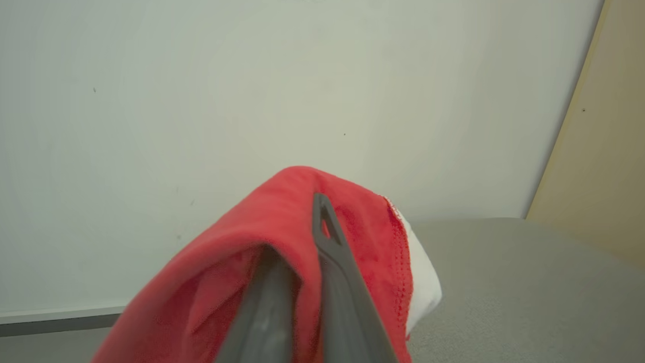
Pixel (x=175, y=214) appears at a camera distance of 66.1 cm.
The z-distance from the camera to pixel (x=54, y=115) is 53.0 cm.
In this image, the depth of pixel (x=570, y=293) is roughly 46.4 cm.
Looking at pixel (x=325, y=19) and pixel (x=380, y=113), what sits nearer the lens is pixel (x=325, y=19).
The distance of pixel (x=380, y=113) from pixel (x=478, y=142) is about 36.2 cm.
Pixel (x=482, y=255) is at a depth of 57.8 cm.
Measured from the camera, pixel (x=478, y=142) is 87.3 cm away.
